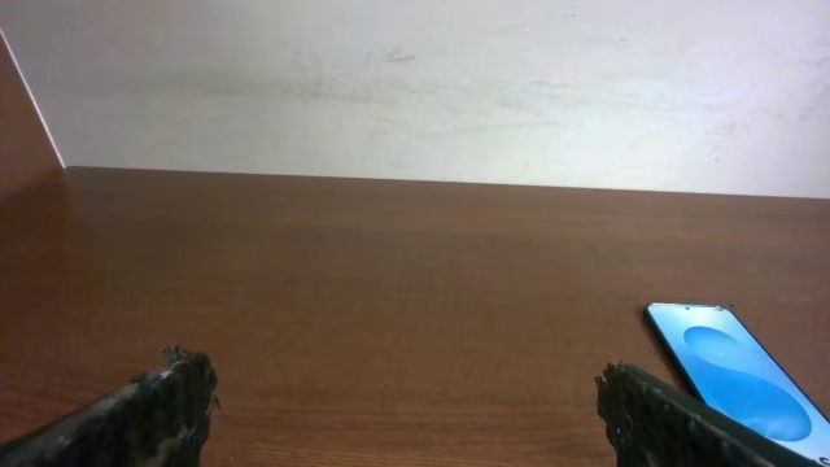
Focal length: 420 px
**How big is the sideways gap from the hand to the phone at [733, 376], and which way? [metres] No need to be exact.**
0.24 metres right

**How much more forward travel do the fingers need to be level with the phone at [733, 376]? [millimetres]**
approximately 160 millimetres

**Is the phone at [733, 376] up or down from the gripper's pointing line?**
down

